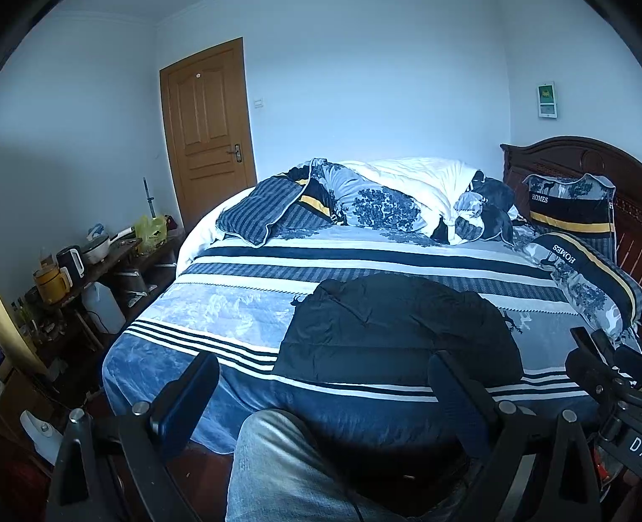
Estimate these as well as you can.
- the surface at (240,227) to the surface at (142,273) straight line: 0.95 metres
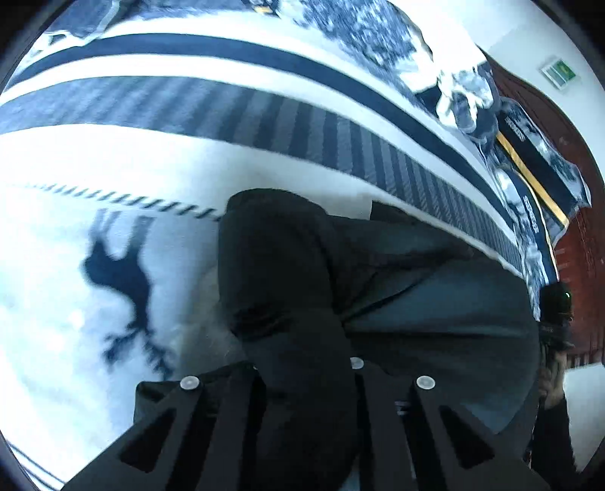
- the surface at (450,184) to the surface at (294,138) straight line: 0.32 metres
